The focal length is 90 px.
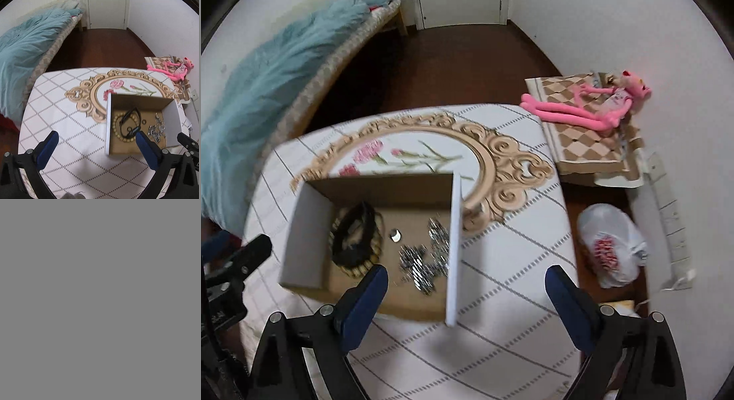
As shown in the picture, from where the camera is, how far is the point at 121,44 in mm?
1306

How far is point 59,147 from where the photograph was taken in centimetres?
19.6

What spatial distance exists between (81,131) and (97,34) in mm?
1911

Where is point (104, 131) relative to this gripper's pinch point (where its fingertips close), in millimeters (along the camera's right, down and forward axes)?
(15, 37, 91)

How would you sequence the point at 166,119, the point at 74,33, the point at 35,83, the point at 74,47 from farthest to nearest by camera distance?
the point at 74,33, the point at 74,47, the point at 35,83, the point at 166,119

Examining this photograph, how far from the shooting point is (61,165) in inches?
6.80

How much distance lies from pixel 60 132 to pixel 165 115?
0.960 feet

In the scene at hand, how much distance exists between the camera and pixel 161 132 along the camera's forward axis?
209 millimetres

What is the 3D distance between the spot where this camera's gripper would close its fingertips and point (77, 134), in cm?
10.9

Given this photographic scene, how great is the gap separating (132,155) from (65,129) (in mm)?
180

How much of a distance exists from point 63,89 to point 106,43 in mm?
1379

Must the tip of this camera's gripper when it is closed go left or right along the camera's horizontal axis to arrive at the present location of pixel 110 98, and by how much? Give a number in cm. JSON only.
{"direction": "right", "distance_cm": 2.5}

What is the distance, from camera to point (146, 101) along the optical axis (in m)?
0.206

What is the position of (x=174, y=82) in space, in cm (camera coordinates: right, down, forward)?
(64.6, -15.4, 60.9)

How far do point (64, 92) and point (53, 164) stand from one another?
0.211 m

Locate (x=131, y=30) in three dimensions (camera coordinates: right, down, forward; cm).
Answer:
(71.1, -152.5, 156.8)

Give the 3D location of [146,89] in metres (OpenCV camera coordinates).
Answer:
(0.156, -0.033, 0.284)

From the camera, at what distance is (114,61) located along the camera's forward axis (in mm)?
1059

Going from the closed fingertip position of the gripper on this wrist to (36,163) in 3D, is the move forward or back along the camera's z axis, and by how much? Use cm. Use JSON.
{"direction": "back", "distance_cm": 7.7}

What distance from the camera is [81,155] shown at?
0.189 meters

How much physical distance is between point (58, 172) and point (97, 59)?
1.131 meters

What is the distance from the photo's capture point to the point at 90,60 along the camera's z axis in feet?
3.509

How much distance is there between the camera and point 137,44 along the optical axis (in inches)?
53.49

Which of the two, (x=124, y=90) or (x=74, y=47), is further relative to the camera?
(x=74, y=47)

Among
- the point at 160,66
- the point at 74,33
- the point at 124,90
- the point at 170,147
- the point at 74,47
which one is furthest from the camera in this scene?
the point at 74,33

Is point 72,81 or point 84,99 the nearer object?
point 84,99

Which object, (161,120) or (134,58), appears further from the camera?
(134,58)
